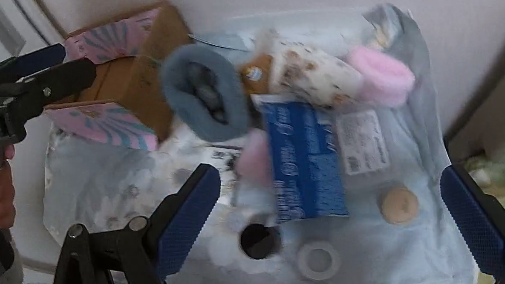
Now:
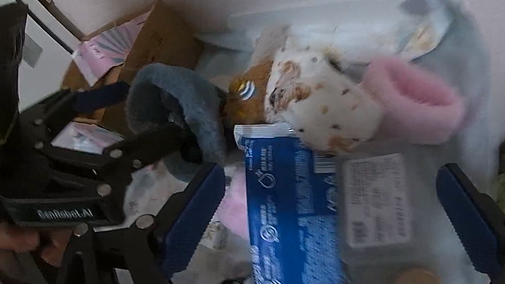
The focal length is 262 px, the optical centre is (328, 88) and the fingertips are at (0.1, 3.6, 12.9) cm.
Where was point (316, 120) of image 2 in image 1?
[323, 82]
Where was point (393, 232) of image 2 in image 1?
[377, 161]
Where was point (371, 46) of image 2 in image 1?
[341, 44]
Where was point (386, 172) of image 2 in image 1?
[365, 122]
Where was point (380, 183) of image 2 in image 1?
[363, 129]
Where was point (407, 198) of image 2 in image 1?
[382, 138]
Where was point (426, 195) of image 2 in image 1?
[394, 137]
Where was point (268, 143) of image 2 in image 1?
[282, 105]
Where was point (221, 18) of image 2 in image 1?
[215, 20]
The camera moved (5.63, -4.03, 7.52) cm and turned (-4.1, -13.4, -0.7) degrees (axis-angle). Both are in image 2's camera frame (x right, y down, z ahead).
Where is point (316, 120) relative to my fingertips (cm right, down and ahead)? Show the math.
Match in image 1: (323, 82)
Lens distortion: small
Corrected for the turn = (323, 82) rotated by (4.1, 13.4, 0.7) degrees = (385, 63)
Disparity in x = 385 - 316 = 69 px
Pixels from centre = 385 - 328 = 57 px
Depth = (focal length * move right - pixels from centre * move ahead) / disparity = (262 * 5.63 - 57 * 7.52) / 69 = (1475.06 - 428.64) / 69 = 1046.42 / 69 = 15.2 cm
Right of the camera = (x - centre x) * depth / focal length = (316 - 328) * 15.2 / 262 = -0.7 cm
Down from the camera = (y - centre y) * depth / focal length = (120 - 88) * 15.2 / 262 = 1.9 cm
From the fingertips = (right, down, depth) - fingertips = (-0.7, 1.9, 15.2) - (0.1, 3.6, 12.9) = (-0.8, -1.7, 2.3) cm
Would the fingertips close on that exact spot? no
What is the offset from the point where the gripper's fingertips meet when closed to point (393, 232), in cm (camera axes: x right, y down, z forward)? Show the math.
Match in image 1: (377, 161)
Lens distortion: too large to triangulate
Depth ~ 15.1 cm
Right of the camera ~ 4.3 cm
Down from the camera ~ 9.5 cm
From the fingertips = (right, down, depth) - fingertips = (4.3, 9.5, 15.1) - (0.1, 3.6, 12.9) = (4.2, 5.9, 2.2) cm
Would the fingertips close on that exact spot? no
